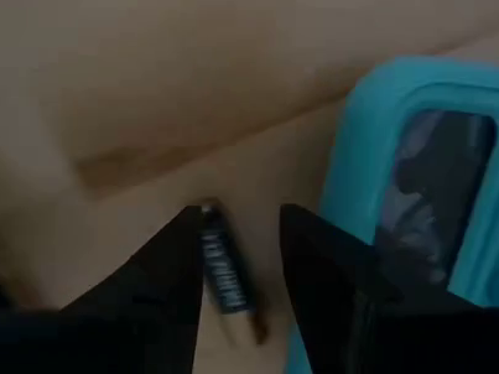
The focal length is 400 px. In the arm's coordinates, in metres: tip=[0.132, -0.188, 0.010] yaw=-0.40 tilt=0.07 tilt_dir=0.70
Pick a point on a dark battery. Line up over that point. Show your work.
Dark battery: pixel (222, 275)
Going straight down, the gripper lands at: (229, 195)
Error right in the picture ≈ -0.002 m
Error up in the picture ≈ -0.026 m
Picture right, in the arm's axes = (cos(yaw), sin(yaw)) = (cos(-0.40), sin(-0.40)) = (0.921, -0.389)
Picture up, in the arm's axes = (-sin(yaw), cos(yaw)) = (0.389, 0.921)
Move = error right * picture right + error up * picture up = -0.002 * (0.921, -0.389) + (-0.026) * (0.389, 0.921) = (-0.012, -0.023) m
New position = tip + move = (0.132, -0.188) + (-0.012, -0.023) = (0.120, -0.211) m
Distance to move = sqrt((-0.012)^2 + (-0.023)^2) = 0.026 m
Already lined up (within 0.02 m)? 0.026 >= 0.02, so no
